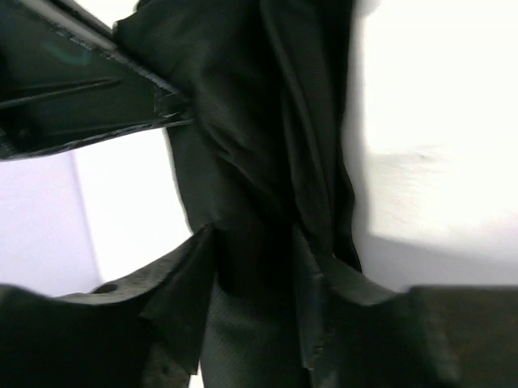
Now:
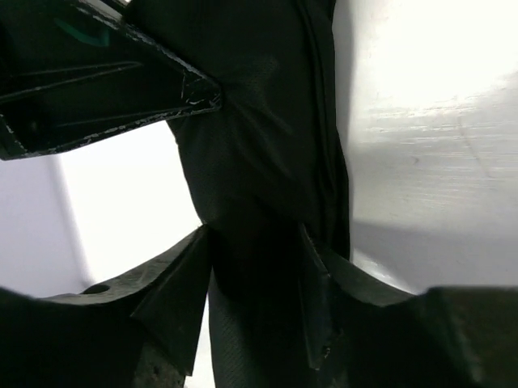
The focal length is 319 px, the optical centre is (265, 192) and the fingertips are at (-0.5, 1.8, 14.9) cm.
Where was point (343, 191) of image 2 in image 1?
[348, 195]
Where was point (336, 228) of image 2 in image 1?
[335, 231]
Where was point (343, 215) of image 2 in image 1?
[345, 218]
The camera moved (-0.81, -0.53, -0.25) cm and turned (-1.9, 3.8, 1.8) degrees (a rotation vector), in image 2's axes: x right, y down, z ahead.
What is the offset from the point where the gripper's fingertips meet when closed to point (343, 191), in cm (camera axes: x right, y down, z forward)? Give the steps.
Same point in image 1: (348, 195)
Lens distortion: small
With the camera's turn undone = (348, 195) rotated by (1.9, -3.8, -1.8) degrees = (326, 182)
Parallax in x = 326 − 343 = -17 px
Pixels from centre = 326 − 265 = 61 px
Depth = (focal length × move right − pixels from centre × move ahead) ÷ parallax = (319 × (-0.81) − 61 × (-0.25)) ÷ (-17) = (-258.39 − (-15.25)) ÷ (-17) = -243.14 ÷ (-17) = 14.3 cm
Right of the camera = (x − centre x) × depth ÷ focal length = (343 − 265) × 14.3 ÷ 319 = 3.5 cm
Down from the camera = (y − centre y) × depth ÷ focal length = (191 − 192) × 14.3 ÷ 319 = 0.0 cm
From the fingertips = (right, down, depth) − fingertips = (3.5, 0.0, 14.3) − (-0.5, 1.8, 14.9) = (4.0, -1.8, -0.6) cm
Would the fingertips close on that exact spot? maybe
